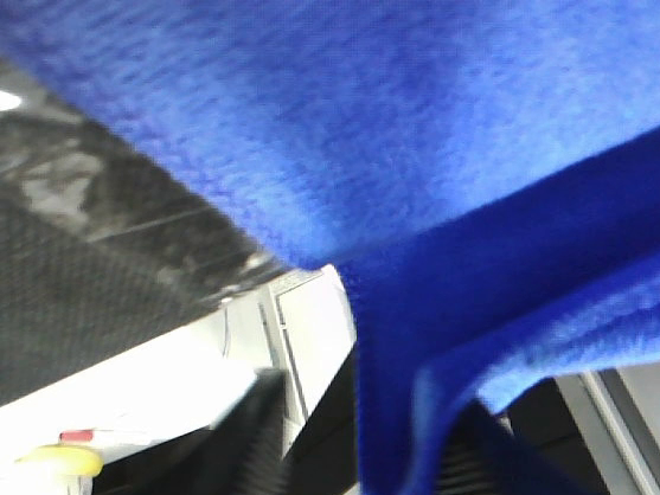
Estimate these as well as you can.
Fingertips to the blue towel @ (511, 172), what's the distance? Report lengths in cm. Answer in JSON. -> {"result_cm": 5.7}
